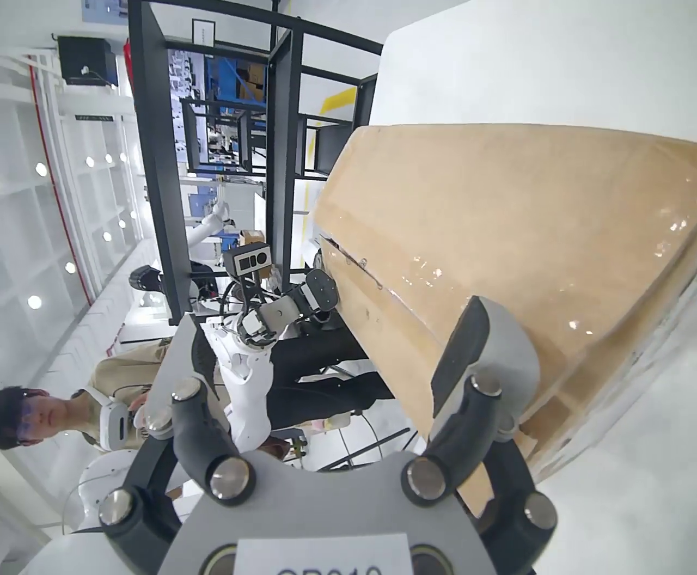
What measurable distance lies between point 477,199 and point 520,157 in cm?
3.1

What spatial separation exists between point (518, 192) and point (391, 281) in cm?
11.7

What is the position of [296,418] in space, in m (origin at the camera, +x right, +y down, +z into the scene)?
(-0.144, 0.443, 0.874)

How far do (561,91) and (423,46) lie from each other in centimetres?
26.8

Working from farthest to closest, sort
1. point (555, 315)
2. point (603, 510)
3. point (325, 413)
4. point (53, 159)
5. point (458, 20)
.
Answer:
point (53, 159), point (325, 413), point (458, 20), point (603, 510), point (555, 315)

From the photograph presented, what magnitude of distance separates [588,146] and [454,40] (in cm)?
36.5

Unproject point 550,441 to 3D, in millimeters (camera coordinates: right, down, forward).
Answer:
(103, 75, 121)

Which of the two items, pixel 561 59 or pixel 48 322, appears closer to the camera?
pixel 561 59

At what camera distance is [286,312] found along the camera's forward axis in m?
0.380

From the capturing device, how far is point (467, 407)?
2.68 inches

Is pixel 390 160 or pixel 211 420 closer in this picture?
pixel 211 420

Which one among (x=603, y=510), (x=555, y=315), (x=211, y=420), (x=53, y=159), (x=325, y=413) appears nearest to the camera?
(x=211, y=420)

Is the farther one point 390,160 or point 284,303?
point 284,303

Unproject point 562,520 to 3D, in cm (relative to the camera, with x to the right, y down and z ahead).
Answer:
(24.3, 25.4, 25.9)

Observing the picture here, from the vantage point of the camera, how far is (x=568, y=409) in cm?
11.7

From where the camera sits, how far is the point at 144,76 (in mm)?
532

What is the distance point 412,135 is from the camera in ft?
0.725

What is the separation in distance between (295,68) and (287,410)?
3.215 ft

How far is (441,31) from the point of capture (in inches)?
14.24

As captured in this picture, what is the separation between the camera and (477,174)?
6.46 inches

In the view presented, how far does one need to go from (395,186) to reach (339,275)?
0.465 feet

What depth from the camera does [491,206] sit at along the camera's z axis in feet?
0.500

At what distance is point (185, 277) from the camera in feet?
2.724
